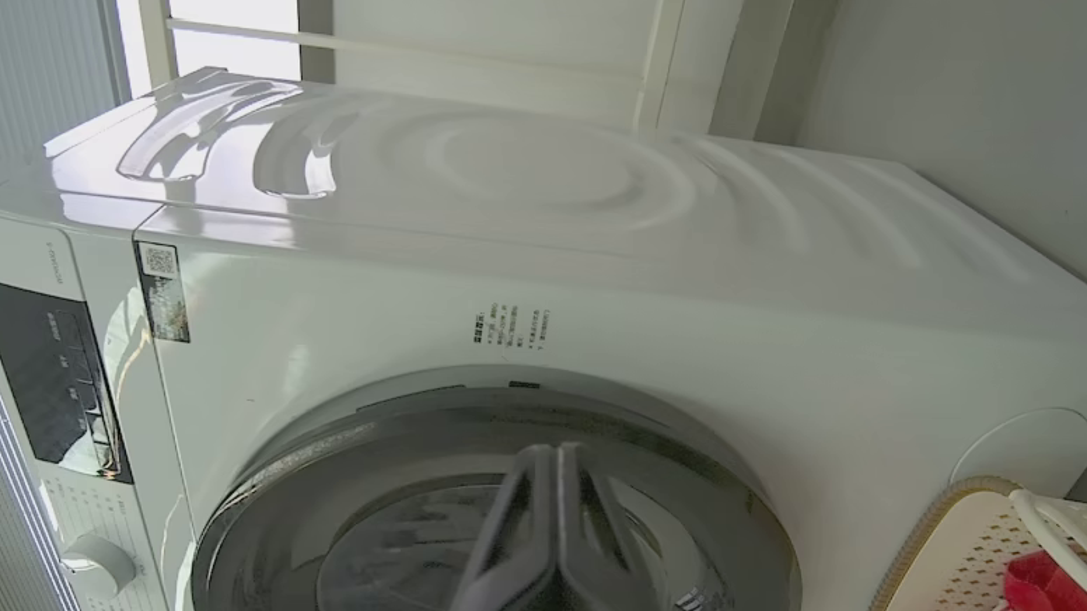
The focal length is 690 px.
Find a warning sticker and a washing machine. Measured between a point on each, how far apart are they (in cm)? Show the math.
Warning sticker: pixel (513, 323), depth ≈ 42.9 cm
Washing machine: pixel (327, 287), depth ≈ 41.8 cm
Gap across the image ≈ 11.5 cm
Depth gap = 42.9 − 41.8 = 1.1 cm
Straight-line distance = √(gap across the image² + depth gap²) = √(11.5² + 1.1²) = 11.6 cm
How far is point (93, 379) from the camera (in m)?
0.469
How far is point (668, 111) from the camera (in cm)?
122.0
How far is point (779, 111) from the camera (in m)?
1.116
